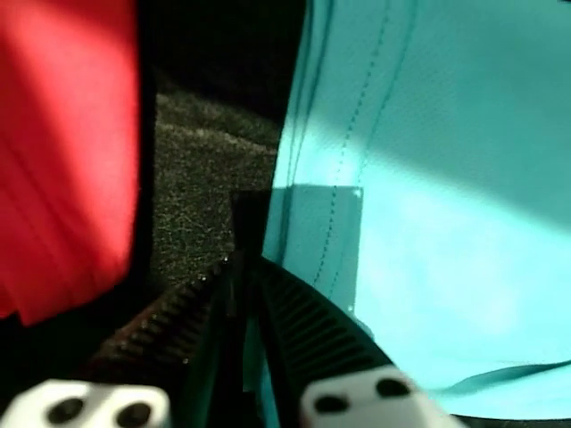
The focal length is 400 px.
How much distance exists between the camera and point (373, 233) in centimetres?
13.4

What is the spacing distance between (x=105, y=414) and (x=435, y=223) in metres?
0.11

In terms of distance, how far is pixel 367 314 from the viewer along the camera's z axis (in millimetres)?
143

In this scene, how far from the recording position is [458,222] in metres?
0.13

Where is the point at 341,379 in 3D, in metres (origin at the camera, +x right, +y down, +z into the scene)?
(0.013, 0.034, 0.080)

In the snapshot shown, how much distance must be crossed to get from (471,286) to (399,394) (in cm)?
8.0

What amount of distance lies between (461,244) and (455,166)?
0.03 meters

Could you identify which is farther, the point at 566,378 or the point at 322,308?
the point at 566,378

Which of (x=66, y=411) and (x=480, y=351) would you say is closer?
(x=66, y=411)

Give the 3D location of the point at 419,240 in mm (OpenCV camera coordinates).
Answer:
(48, 11, 135)

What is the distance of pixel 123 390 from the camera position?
0.242ft

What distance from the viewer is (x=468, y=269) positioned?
0.14 m

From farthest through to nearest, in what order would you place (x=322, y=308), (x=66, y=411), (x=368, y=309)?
(x=368, y=309), (x=322, y=308), (x=66, y=411)

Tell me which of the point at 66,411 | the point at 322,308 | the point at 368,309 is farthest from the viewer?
the point at 368,309

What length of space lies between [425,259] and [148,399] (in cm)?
10.0

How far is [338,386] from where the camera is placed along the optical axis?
0.255 ft

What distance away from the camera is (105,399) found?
2.81 inches

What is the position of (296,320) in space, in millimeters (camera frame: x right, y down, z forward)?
(5, 28, 99)

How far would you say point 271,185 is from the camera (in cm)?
12.9

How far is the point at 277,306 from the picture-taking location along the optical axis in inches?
4.13

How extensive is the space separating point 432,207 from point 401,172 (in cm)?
1.7

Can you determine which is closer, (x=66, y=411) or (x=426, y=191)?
(x=66, y=411)
